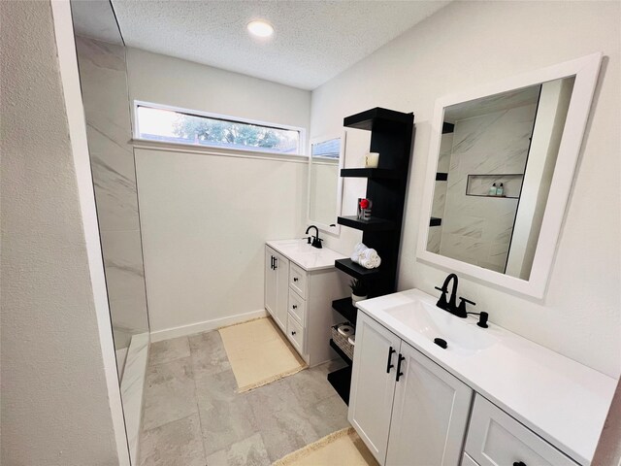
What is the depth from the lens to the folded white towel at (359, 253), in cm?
177.2
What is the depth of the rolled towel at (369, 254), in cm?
169.7
